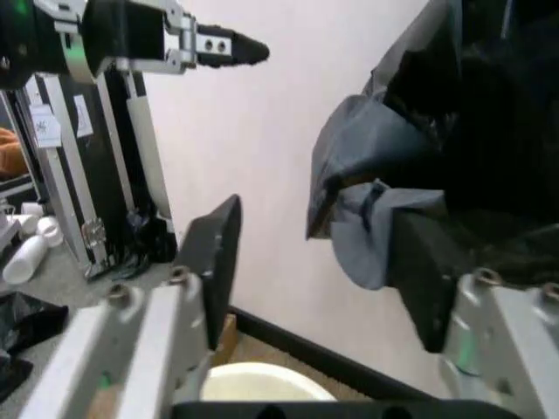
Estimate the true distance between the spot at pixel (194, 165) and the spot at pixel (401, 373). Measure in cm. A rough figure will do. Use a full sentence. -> The spot at pixel (401, 373) lies at a distance from the spot at pixel (194, 165) of about 57 centimetres.
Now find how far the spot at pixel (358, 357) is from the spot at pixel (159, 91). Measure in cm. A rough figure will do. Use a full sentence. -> The vector from the spot at pixel (159, 91) to the spot at pixel (358, 357) has a length of 66 centimetres.
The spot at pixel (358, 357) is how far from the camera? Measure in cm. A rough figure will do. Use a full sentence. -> Measured from the camera, the spot at pixel (358, 357) is 56 centimetres away.
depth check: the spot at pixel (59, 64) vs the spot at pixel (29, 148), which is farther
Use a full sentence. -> Of the pair the spot at pixel (59, 64) and the spot at pixel (29, 148), the one farther out is the spot at pixel (29, 148).
